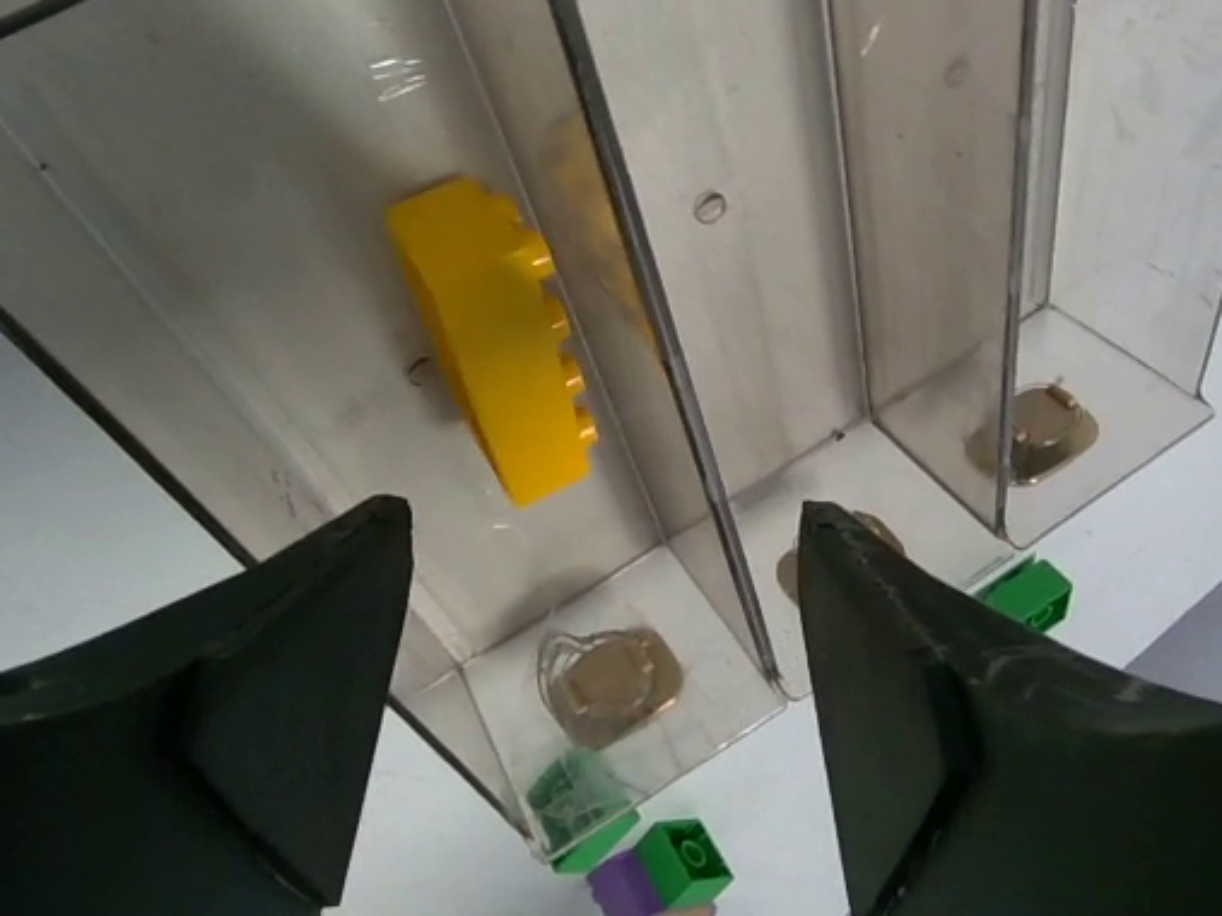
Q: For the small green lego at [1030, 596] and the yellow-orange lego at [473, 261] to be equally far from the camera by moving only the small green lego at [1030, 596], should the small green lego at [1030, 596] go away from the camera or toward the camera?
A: Toward the camera.
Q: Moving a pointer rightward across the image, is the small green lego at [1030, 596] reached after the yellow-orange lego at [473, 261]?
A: Yes.
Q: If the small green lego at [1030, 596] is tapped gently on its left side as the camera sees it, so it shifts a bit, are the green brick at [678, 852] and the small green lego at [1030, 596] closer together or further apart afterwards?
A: Further apart.
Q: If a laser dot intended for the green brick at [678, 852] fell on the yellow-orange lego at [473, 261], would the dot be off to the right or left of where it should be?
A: Left.
